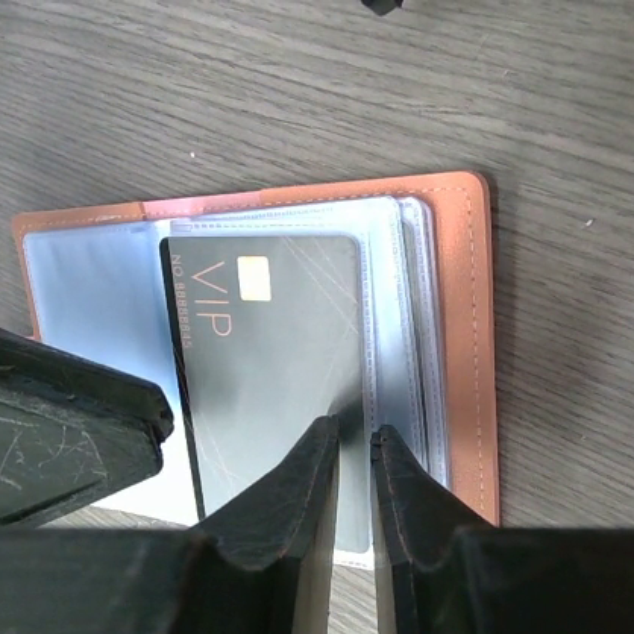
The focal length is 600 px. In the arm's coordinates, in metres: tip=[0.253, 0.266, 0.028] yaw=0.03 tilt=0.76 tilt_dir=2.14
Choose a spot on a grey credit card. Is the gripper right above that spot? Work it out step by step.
Grey credit card: pixel (264, 307)
Going straight down, the gripper lands at: (352, 435)
Gap right in the image ≈ -0.022 m
Gap up in the image ≈ 0.032 m
Image right, in the arm's axes = (cos(yaw), sin(yaw)) = (cos(0.03), sin(0.03)) = (1.000, 0.030)
Image up, in the arm's axes = (-sin(yaw), cos(yaw)) = (-0.030, 1.000)
Move = gap right × image right + gap up × image up = -0.022 × (1.000, 0.030) + 0.032 × (-0.030, 1.000) = (-0.023, 0.031) m
Goal = tip + move = (0.253, 0.266) + (-0.023, 0.031) = (0.230, 0.297) m
Length of the move = √((-0.023)² + 0.031²) = 0.039 m
Lined up (within 0.02 m)? 0.039 ≥ 0.02, so no
